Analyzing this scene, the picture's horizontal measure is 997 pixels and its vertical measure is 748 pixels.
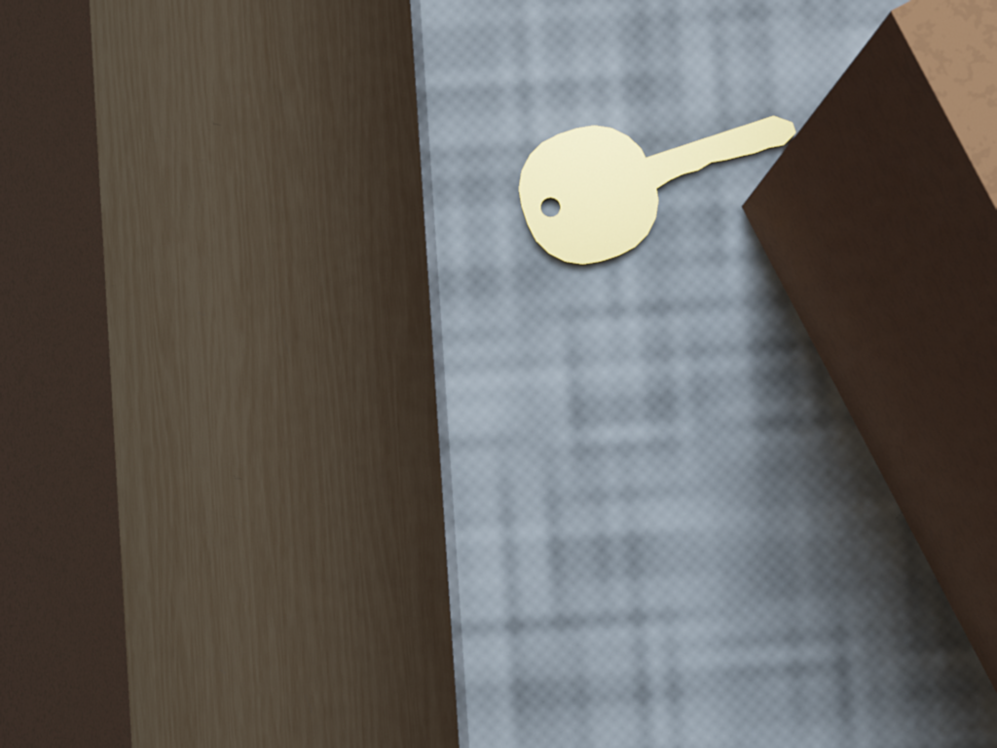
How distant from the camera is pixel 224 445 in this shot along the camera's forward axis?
3.821 feet

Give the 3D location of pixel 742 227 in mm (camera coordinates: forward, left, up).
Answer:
(426, -47, 29)

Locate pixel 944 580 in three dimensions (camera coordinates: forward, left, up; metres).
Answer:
(0.414, -0.084, -0.039)

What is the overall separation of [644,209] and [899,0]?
65 millimetres

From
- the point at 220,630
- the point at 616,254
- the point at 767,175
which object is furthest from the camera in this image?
the point at 220,630

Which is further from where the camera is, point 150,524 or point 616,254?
point 150,524

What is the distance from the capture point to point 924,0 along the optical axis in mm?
256

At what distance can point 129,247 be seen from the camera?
1171mm

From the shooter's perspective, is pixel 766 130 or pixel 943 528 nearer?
pixel 943 528

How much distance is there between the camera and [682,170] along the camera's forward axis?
42.3 centimetres

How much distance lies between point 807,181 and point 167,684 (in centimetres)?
85.9

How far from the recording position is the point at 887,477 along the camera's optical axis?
0.418m

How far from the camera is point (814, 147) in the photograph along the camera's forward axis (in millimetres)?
334

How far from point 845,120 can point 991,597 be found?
4.28 inches

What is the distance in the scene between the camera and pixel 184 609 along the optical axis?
3.805 ft

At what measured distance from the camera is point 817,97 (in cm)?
42.7

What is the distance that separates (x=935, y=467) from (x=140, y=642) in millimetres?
844

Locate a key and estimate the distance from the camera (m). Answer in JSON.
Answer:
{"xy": [617, 185], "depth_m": 0.423}
